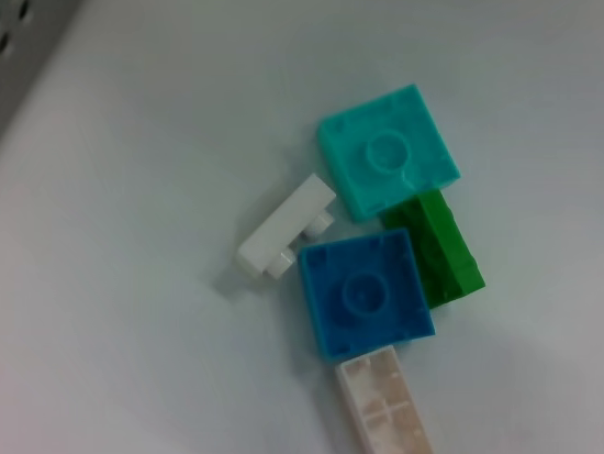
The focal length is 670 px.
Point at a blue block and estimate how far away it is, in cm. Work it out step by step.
Pixel: (364, 295)
Endpoints: (309, 308), (419, 278)
Apparent size = sqrt((419 - 309)^2 + (308 - 278)^2) = 114 px
True size ≈ 3.2 cm
Distance = focal length * true size / apparent size = 670 * 3.2 / 114 = 18.8 cm
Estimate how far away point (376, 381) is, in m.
0.184
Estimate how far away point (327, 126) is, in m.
0.198
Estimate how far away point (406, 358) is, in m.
0.196
